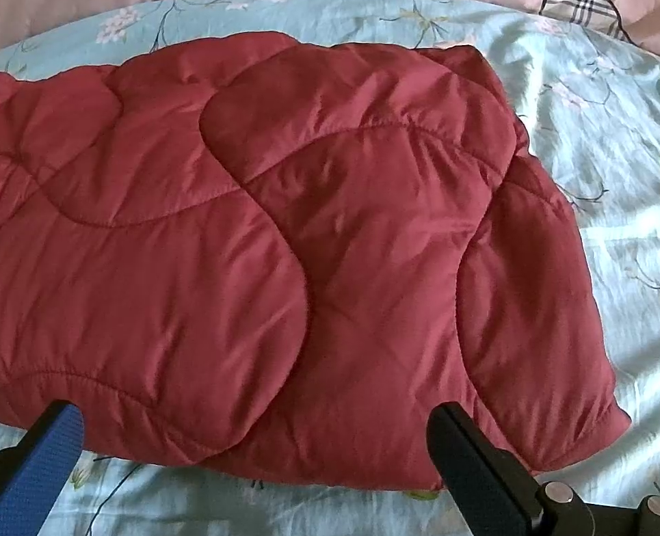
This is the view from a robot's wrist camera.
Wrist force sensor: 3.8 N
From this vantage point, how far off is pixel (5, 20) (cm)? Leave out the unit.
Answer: 42.3
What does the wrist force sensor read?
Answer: 3.8 N
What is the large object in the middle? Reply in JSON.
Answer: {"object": "red quilted fabric item"}
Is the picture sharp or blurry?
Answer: Mostly sharp
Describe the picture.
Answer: A red quilted fabric item lies on a pale blue floral sheet, with two gripper fingers reaching in from the bottom of the view.
